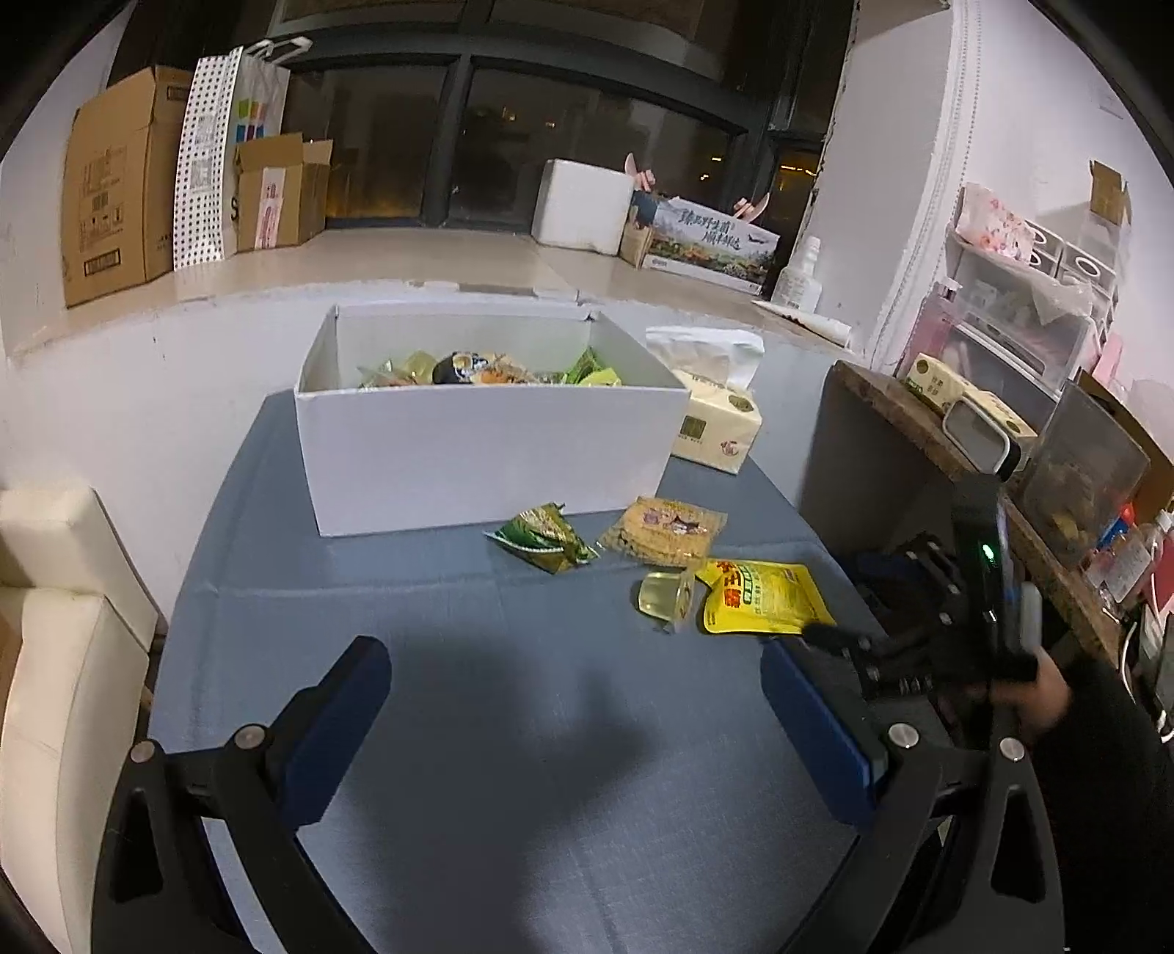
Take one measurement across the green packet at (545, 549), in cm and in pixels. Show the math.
Actual span ~ 5.2 cm
Opposite edges: (519, 514), (561, 571)
Span in pixels = sqrt((561 - 519)**2 + (571 - 514)**2) = 71 px
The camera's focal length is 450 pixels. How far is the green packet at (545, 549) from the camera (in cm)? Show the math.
Distance from the camera = focal length * actual span / span in pixels = 450 * 5.2 / 71 = 33.0 cm
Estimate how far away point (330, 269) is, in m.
0.446
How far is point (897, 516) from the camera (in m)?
1.122
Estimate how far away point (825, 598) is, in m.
0.365
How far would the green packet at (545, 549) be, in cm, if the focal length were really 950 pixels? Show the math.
Distance from the camera = focal length * actual span / span in pixels = 950 * 5.2 / 71 = 69.6 cm
